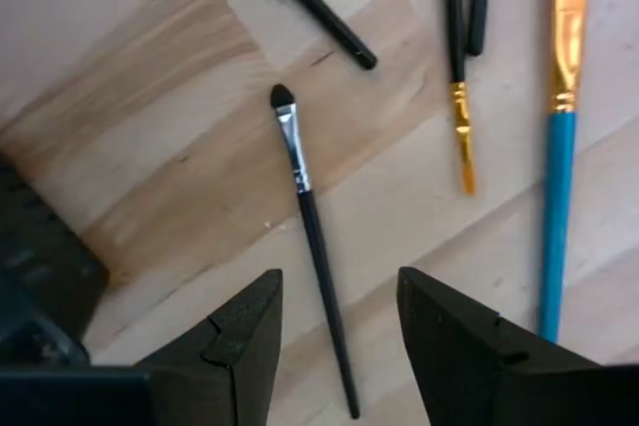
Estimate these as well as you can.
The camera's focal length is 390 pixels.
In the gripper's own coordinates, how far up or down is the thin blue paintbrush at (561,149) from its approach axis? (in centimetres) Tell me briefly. Move the gripper 3.2 cm up.
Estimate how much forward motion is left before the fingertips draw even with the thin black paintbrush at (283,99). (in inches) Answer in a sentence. Along the gripper's pointing direction, the thin black paintbrush at (283,99) lies ahead of the fingertips by 1.6 in.
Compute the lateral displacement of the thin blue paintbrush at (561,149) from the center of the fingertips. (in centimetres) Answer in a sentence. Laterally, the thin blue paintbrush at (561,149) lies away from the gripper tips by 7.9 cm to the right.
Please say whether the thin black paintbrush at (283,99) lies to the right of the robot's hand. no
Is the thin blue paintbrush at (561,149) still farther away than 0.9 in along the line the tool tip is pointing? yes
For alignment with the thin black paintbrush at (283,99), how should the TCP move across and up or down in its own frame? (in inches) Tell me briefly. Shift 0.7 in to the left and 1.9 in up.
